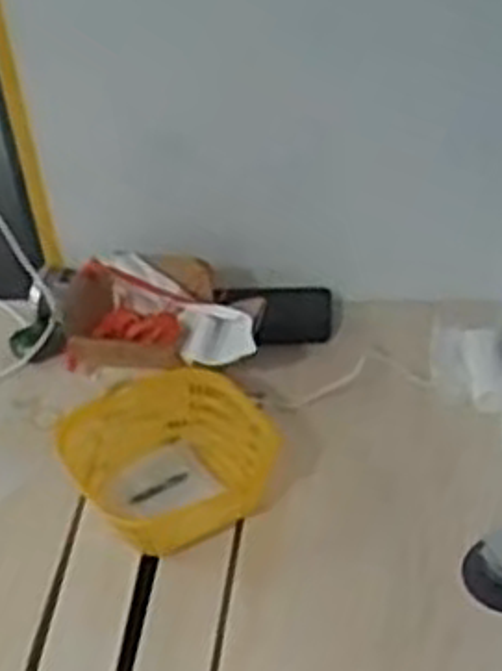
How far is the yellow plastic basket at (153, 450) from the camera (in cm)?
109.9
